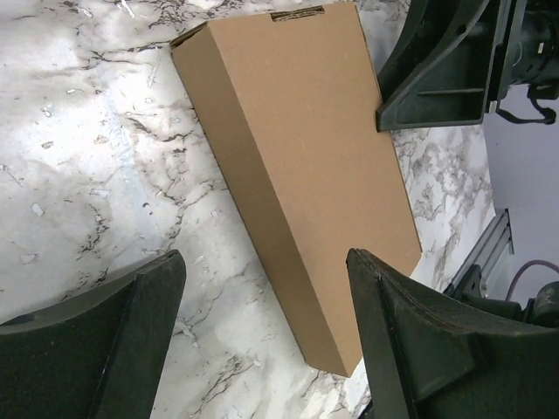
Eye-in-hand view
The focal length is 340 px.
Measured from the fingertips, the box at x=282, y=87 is 83 millimetres away.
